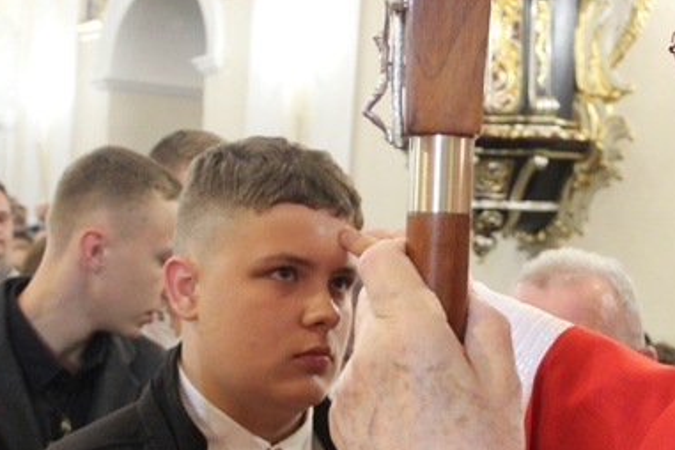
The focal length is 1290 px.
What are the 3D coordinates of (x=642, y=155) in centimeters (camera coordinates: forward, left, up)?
(615, -147, 34)

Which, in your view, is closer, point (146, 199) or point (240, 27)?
point (146, 199)

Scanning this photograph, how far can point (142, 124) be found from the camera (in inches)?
508

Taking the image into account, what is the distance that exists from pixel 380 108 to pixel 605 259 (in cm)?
427

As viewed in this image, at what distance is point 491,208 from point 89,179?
10.9 feet

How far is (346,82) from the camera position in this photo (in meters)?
8.65

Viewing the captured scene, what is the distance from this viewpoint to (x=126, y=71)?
41.9 feet

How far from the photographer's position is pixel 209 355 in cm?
194

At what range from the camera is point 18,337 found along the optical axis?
292cm

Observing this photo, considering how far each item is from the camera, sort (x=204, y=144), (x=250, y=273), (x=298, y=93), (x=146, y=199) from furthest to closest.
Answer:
(x=298, y=93), (x=204, y=144), (x=146, y=199), (x=250, y=273)

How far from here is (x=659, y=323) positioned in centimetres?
605

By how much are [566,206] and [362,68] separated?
8.26 ft

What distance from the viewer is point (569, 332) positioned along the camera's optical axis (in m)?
1.71

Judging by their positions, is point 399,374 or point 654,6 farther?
point 654,6

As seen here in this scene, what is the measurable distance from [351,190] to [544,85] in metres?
4.23

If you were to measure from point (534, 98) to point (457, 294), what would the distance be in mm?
4894

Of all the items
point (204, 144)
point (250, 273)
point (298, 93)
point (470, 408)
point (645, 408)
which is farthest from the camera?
point (298, 93)

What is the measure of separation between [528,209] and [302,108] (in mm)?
3204

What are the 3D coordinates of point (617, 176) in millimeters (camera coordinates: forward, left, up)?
(6266, -1380, 242)

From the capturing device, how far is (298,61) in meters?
9.26

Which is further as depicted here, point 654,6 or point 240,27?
point 240,27

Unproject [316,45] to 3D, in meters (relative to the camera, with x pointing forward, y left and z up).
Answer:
(9.10, 0.15, 1.26)

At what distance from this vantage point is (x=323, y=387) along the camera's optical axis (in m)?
1.94
